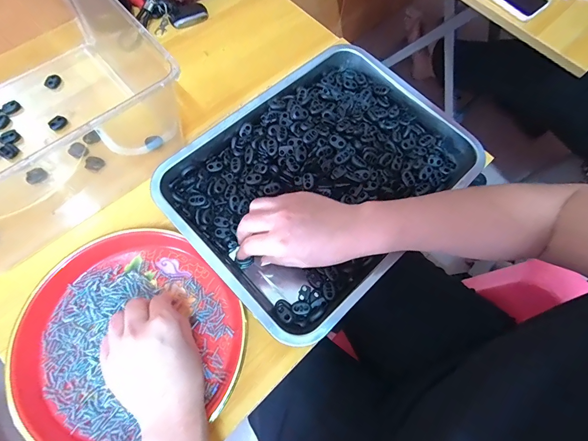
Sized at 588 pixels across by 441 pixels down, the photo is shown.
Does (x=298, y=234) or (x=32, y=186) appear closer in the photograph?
(x=298, y=234)

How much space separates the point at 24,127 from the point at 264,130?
0.34m

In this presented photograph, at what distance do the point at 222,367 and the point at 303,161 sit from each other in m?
0.24

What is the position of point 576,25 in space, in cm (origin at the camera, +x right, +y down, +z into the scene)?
(73.7, -50.8, 85.3)

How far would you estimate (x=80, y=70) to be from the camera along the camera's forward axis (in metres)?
0.51

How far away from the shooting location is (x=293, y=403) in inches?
17.00

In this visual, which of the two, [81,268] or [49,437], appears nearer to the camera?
[49,437]

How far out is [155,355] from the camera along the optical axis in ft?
0.92

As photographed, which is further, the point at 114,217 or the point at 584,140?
the point at 584,140

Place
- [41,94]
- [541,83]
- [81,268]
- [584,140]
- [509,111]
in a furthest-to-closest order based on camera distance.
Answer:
[509,111], [541,83], [584,140], [41,94], [81,268]

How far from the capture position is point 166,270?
15.24 inches

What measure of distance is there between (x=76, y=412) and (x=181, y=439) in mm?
144

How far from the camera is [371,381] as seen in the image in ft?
1.47

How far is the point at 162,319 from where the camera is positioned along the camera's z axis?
295 mm

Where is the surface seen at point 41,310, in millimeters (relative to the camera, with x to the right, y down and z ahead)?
(-271, 97, 366)

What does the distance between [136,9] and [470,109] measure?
1.21 m

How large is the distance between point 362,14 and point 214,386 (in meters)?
1.55

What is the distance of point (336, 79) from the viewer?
19.38 inches

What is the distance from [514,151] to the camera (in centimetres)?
131.6

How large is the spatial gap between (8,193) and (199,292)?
274mm

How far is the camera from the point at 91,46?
522 mm

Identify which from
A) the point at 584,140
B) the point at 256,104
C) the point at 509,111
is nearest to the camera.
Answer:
the point at 256,104

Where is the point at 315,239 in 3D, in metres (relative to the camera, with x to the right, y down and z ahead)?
(0.021, 0.018, 0.311)
